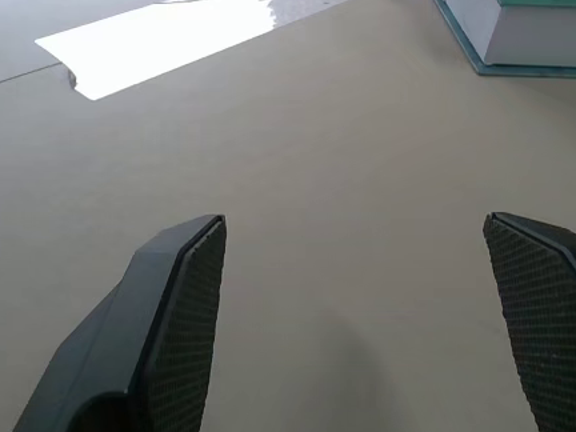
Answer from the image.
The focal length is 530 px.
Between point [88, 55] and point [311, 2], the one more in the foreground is point [88, 55].
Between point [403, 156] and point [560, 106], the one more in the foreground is point [403, 156].
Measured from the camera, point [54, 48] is 22.1 centimeters away.
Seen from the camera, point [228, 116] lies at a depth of 19.7 centimeters.
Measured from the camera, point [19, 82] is 20.2 centimeters away.
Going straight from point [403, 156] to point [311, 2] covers 13.2 centimeters.
